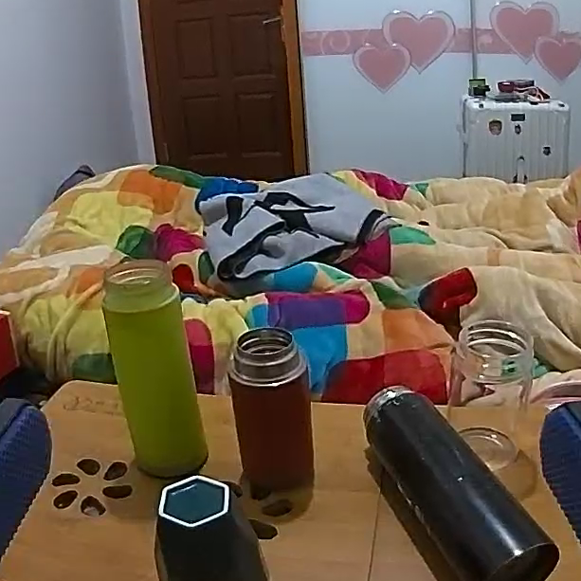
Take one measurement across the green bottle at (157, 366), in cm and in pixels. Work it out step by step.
Real size: about 6.1 cm
Edges: (116, 374), (190, 361)
Size in the image = sqrt((190 - 116)^2 + (374 - 361)^2) = 75 px
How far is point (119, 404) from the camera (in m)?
0.587
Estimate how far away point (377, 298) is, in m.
0.845
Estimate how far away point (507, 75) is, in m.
2.228
